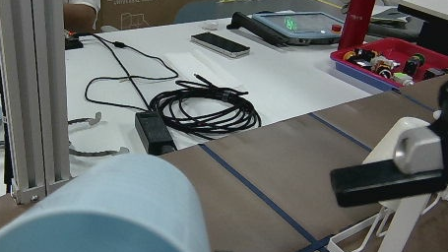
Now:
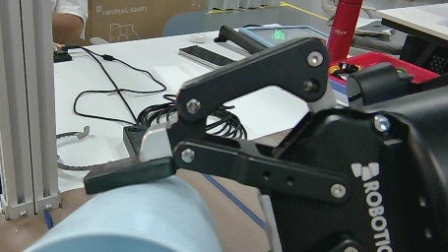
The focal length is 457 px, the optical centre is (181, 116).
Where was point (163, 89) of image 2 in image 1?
[176, 75]
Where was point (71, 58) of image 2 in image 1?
[82, 45]
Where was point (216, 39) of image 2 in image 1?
[228, 26]
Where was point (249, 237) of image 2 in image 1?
[264, 223]
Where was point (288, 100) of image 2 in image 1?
[303, 86]
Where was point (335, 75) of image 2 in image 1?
[351, 61]
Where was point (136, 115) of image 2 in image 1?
[148, 102]
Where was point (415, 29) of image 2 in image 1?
[432, 15]
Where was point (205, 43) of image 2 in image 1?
[217, 30]
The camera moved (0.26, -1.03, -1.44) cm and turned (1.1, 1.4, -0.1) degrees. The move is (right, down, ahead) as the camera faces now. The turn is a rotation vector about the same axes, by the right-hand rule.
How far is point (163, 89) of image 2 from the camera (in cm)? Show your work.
In image 1: (176, 75)
Lens distortion: small
With the camera's turn undone = (176, 75) rotated by (-1.1, -1.4, 0.1) degrees = (165, 84)
Disparity in y = 84 - 89 = -5 px, too small to triangulate
Depth ~ 110.7 cm
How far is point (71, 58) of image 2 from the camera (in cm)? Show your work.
In image 1: (82, 45)
Lens distortion: small
With the camera's turn undone = (82, 45) rotated by (-1.1, -1.4, 0.1) degrees = (71, 53)
Disparity in y = 53 - 58 = -5 px, too small to triangulate
Depth ~ 121.5 cm
